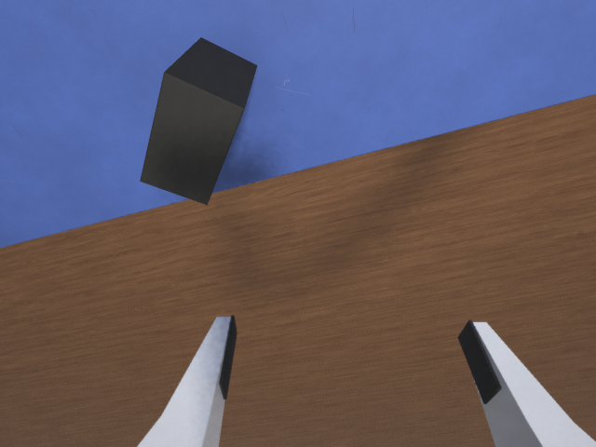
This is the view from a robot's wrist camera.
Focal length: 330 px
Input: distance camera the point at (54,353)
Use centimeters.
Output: Roughly 195.2cm.
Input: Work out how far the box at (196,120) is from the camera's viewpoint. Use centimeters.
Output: Roughly 18.5cm.
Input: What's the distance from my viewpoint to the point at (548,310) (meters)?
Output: Roughly 1.771m.
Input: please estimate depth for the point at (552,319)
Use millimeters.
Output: Roughly 1826mm.
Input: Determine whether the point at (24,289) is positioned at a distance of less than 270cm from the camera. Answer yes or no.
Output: Yes.
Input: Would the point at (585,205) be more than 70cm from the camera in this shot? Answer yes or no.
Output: Yes.
